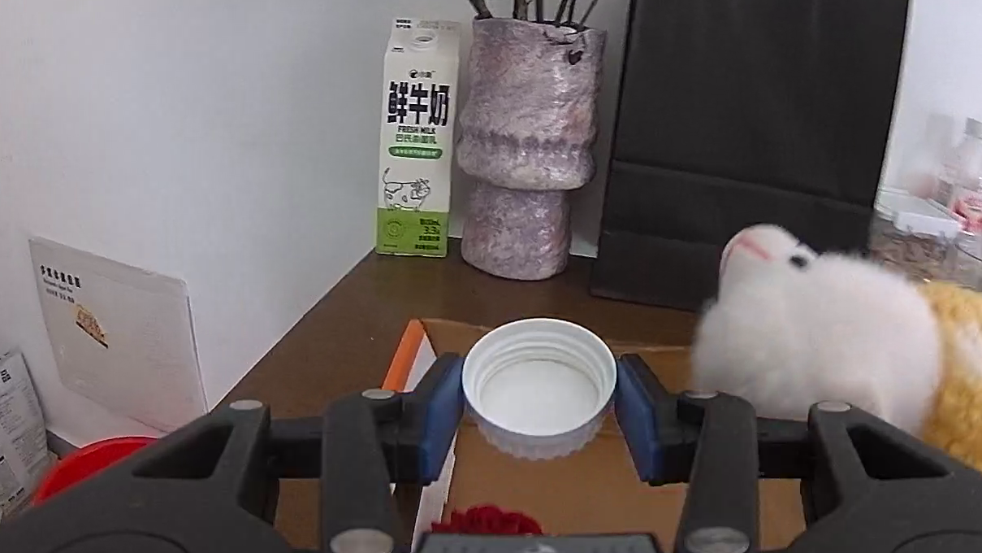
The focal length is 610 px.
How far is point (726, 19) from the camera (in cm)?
49.9
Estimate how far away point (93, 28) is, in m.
0.69
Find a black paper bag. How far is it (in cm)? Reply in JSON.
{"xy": [750, 138], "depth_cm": 51.7}
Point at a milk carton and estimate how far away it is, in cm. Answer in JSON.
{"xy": [419, 138], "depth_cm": 57.2}
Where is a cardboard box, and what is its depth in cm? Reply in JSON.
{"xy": [547, 488], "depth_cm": 31.6}
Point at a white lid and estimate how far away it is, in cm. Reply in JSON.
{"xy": [539, 386], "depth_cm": 14.0}
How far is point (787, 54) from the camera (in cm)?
49.5
